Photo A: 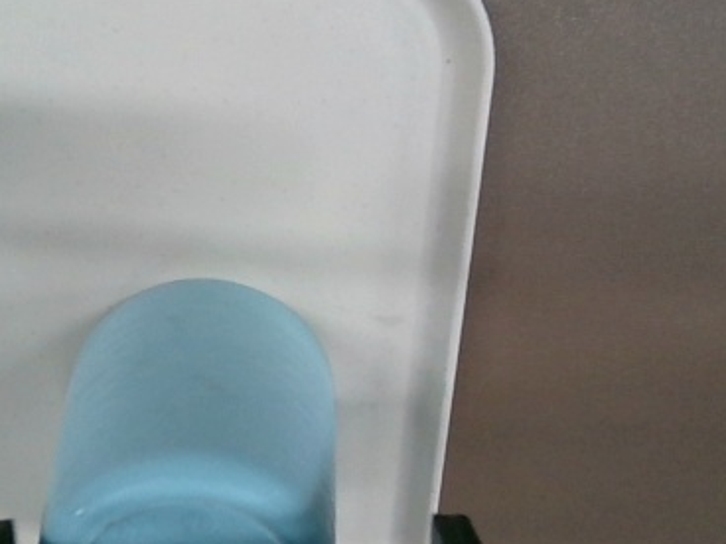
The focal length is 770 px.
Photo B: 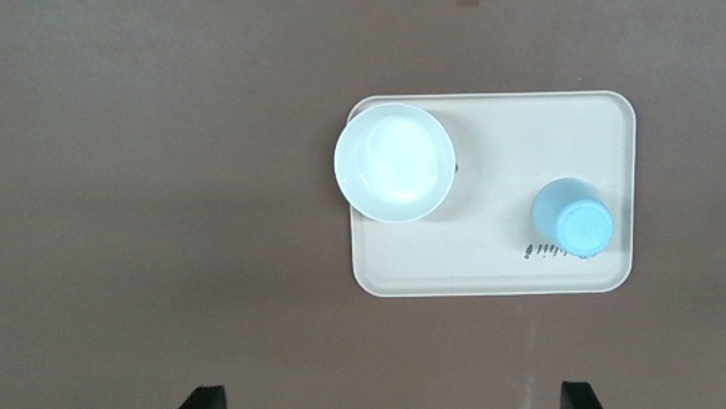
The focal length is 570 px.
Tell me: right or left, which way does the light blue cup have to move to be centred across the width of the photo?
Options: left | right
left
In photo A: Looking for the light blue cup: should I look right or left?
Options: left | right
left
